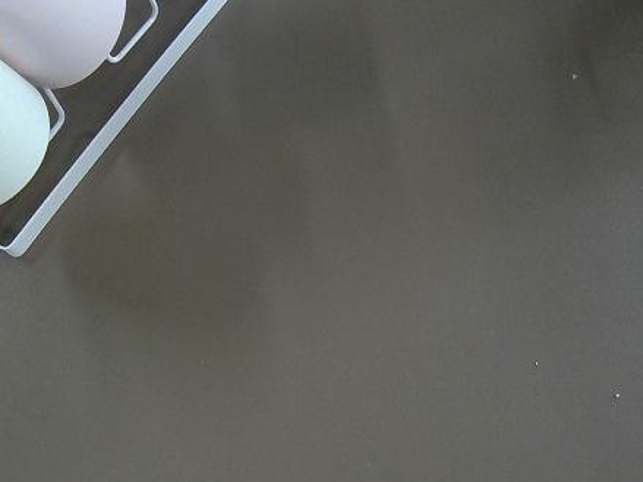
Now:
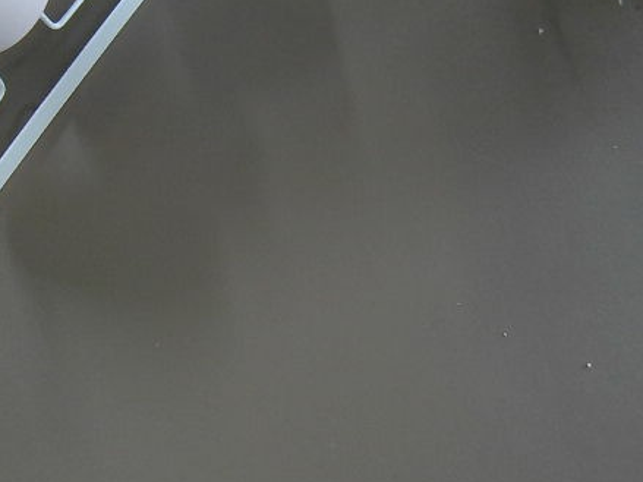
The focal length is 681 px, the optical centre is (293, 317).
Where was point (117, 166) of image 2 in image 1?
[168, 193]
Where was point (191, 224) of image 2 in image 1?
[236, 250]
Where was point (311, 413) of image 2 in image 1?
[347, 434]
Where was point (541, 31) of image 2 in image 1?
[574, 77]
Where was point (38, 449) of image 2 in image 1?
[86, 459]
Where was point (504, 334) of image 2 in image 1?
[535, 364]
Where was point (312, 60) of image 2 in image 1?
[355, 98]
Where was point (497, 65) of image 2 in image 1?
[531, 107]
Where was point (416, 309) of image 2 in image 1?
[450, 337]
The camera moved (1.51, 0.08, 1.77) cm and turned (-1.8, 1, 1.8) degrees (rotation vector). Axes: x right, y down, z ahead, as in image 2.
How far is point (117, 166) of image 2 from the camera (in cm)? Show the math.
Same point in image 1: (168, 193)
Lens distortion: small
Without the rotation = (168, 193) rotated by (1.8, -1, -1.8) degrees = (151, 175)
Parallax in x = 151 − 117 = 34 px
Pixels from centre = 151 − 293 = -142 px
Depth = (focal length × move right − pixels from centre × move ahead) / parallax = (681 × 1.51 − (-142) × 1.77) / 34 = (1028.31 − (-251.34)) / 34 = 1279.65 / 34 = 37.6 cm
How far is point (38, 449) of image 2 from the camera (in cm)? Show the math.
Same point in image 1: (86, 459)
Lens distortion: small
Without the rotation = (86, 459) rotated by (1.8, -1, -1.8) degrees = (79, 444)
Parallax in x = 79 − 38 = 41 px
Pixels from centre = 79 − 293 = -214 px
Depth = (focal length × move right − pixels from centre × move ahead) / parallax = (681 × 1.51 − (-214) × 1.77) / 41 = (1028.31 − (-378.78)) / 41 = 1407.09 / 41 = 34.3 cm
